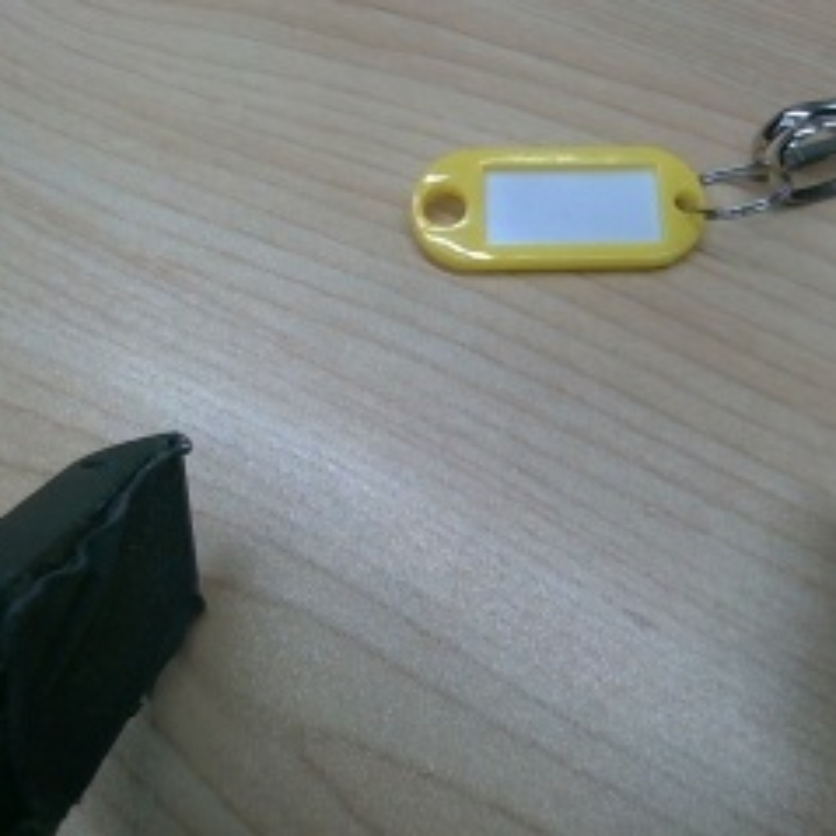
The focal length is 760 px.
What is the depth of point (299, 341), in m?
0.117
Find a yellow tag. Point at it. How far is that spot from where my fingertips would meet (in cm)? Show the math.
Where the fingertips would meet: pixel (527, 460), depth ≈ 11.2 cm
Yellow tag: pixel (557, 208), depth ≈ 12.3 cm
Forward = object depth - fingertip depth = 12.3 - 11.2 = 1.1 cm
Right of the fingertips ≈ 0.6 cm
Down from the fingertips ≈ -4.0 cm
Straight-line distance = √(forward² + right² + down²) = √(1.1² + 0.6² + (-4.0)²) = 4.2 cm
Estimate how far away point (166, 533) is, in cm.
7.8
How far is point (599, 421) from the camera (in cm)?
10.9
